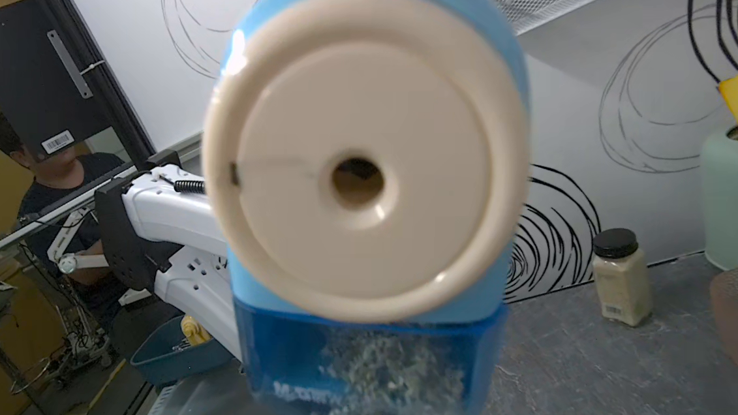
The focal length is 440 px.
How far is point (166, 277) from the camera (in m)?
0.456
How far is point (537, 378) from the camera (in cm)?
53.0
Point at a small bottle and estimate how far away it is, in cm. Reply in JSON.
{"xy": [623, 284], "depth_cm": 50.8}
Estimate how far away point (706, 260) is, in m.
0.565
